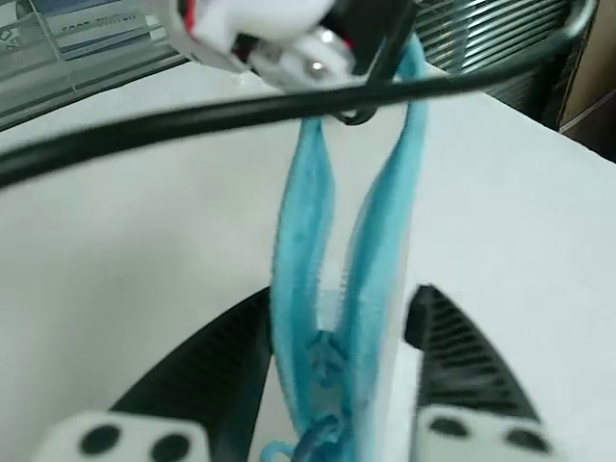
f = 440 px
Query: In terms of depth, which comes first from the camera: point <76, 38> or point <608, 277>?
Result: Should be point <608, 277>.
Query: Going by depth from the camera, is point <173, 161> the nearer one relative to point <60, 74>?
Result: yes
Query: Camera-to-point <400, 433> range? Answer in inches.
Result: Looks like 10.6 in.
Query: What is the distance between point <76, 38> and point <443, 164>, measured point to point? Answer in inches.
Result: Around 16.2 in, point to point.
Query: Q: distance between point <60, 74> and point <173, 161>? Answer in inches.
Result: ~7.6 in
